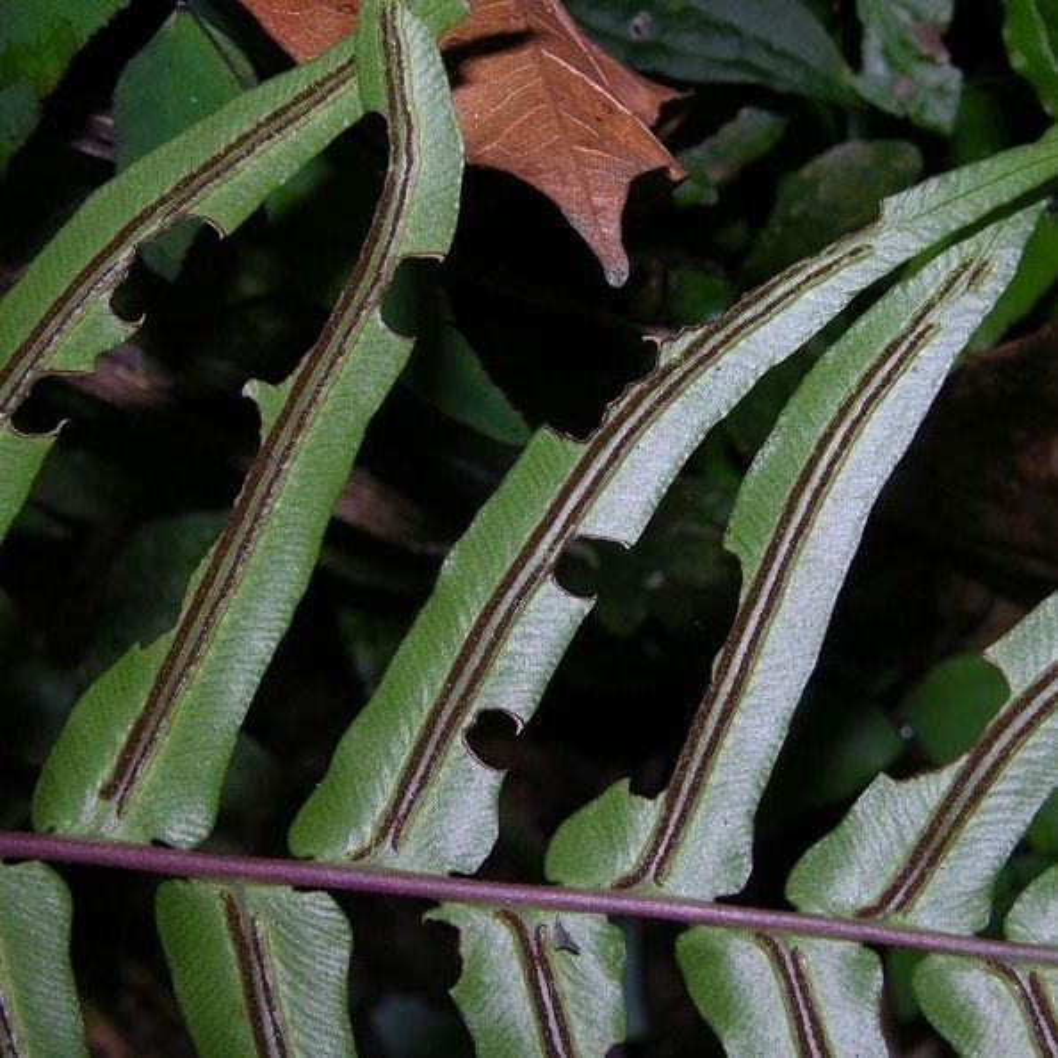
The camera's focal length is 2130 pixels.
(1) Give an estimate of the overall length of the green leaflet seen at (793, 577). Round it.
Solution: About 10 centimeters
